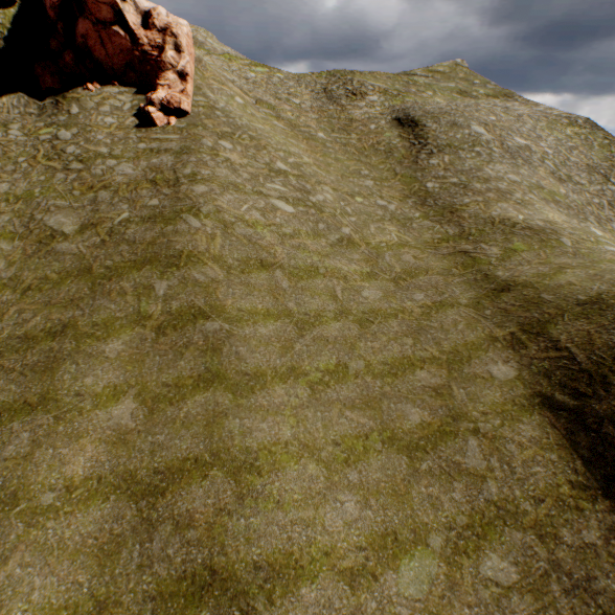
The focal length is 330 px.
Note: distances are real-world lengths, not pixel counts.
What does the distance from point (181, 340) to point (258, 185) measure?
1200 cm

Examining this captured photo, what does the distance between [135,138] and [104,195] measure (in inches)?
224

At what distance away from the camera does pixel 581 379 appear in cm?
1268

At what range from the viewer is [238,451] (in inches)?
444

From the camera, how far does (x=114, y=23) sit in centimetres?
2332

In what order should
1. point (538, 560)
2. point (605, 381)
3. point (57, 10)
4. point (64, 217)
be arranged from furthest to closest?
point (57, 10), point (64, 217), point (605, 381), point (538, 560)

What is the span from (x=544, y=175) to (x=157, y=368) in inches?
1388

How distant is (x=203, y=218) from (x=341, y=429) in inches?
502

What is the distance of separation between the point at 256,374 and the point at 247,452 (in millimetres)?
3040

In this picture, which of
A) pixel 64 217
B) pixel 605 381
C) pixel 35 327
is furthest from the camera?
pixel 64 217

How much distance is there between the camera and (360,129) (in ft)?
113

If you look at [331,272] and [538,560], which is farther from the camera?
[331,272]

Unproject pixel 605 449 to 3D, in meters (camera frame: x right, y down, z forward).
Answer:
(9.97, 4.74, 11.13)

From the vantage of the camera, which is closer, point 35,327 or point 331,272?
point 35,327

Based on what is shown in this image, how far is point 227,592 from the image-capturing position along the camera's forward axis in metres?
9.16

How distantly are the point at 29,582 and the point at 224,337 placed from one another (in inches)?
348

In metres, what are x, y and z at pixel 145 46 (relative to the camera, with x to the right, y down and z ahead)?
(-11.86, -19.18, 24.54)

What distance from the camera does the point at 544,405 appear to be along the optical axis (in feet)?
41.9

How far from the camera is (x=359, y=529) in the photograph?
34.2 ft

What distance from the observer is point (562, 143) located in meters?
35.2

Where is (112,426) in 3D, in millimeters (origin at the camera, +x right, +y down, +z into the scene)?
(-6810, 4141, 11826)

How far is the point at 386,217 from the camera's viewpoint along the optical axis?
23.8m

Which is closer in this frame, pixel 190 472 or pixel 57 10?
pixel 190 472
